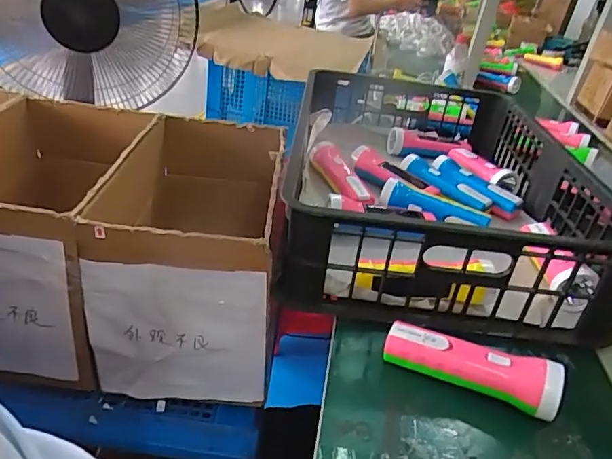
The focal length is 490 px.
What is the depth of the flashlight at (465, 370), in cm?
48.3
